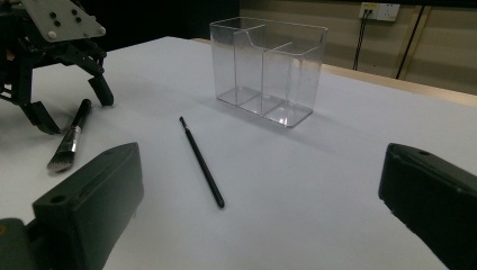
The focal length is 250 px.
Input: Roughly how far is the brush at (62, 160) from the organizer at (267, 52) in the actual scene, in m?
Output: 0.227
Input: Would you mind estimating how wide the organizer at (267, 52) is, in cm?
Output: 13.2
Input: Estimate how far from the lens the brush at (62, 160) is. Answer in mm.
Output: 232
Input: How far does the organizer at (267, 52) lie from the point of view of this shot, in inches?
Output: 9.9
